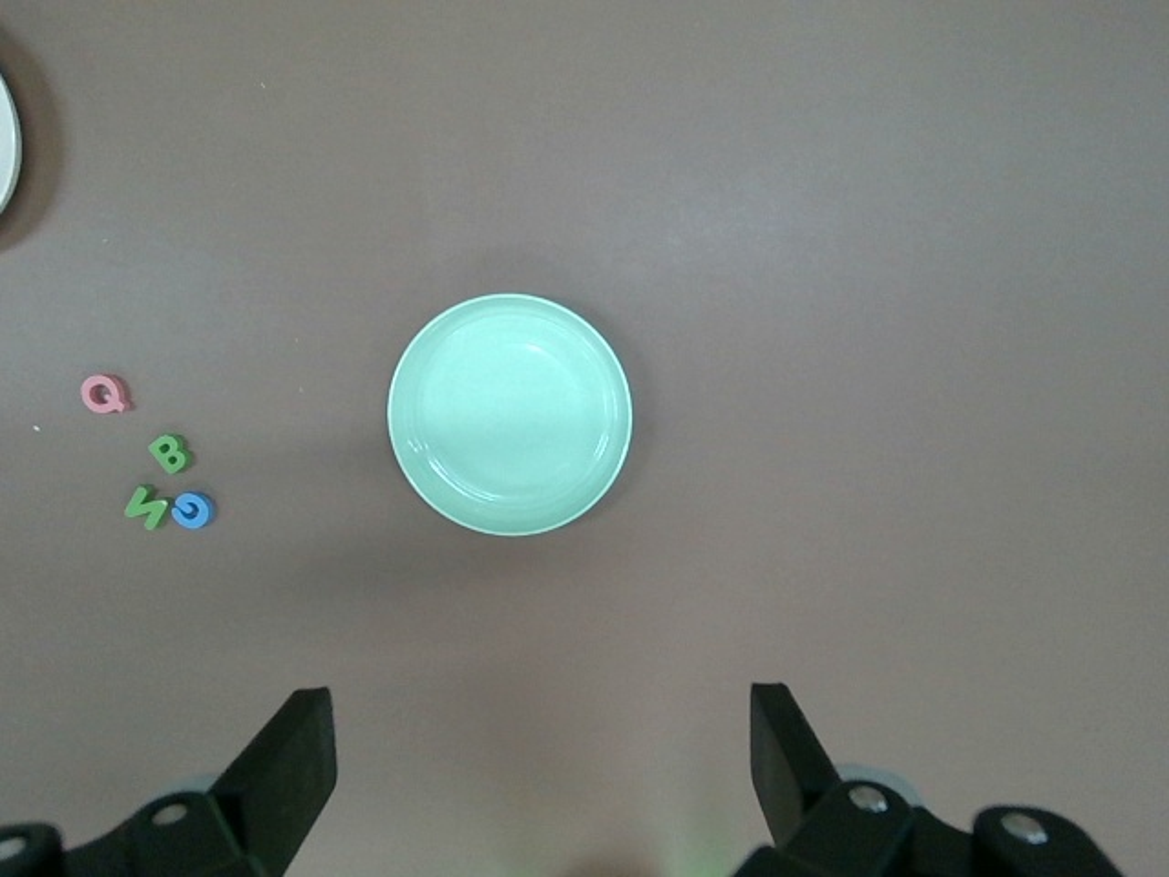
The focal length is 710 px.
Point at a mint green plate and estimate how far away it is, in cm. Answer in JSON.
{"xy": [508, 412], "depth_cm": 59.4}
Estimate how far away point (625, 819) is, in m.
0.663
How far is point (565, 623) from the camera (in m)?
0.629
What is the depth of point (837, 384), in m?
0.587
